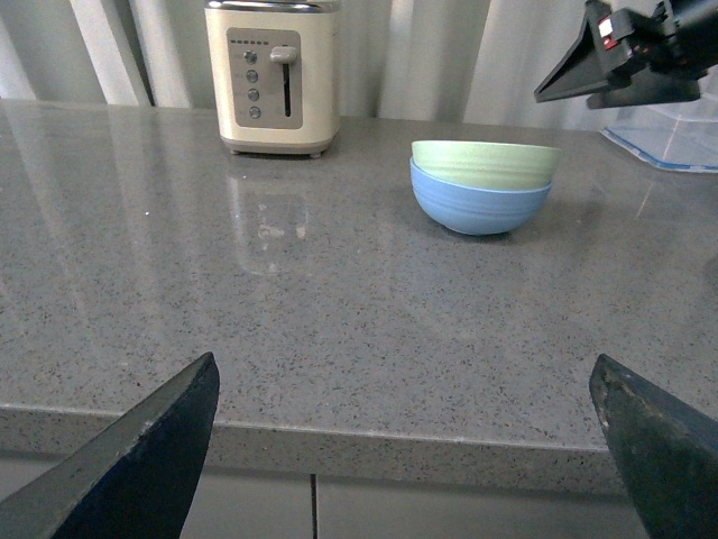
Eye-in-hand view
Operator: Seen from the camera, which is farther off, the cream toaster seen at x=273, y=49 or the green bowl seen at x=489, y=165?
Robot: The cream toaster.
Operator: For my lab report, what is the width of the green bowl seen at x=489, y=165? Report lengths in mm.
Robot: 37 mm.
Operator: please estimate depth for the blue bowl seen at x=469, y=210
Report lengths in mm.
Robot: 379 mm.
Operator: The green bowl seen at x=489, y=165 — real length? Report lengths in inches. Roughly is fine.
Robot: 5 in.
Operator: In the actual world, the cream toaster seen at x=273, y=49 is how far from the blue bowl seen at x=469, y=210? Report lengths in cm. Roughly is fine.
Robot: 30 cm.
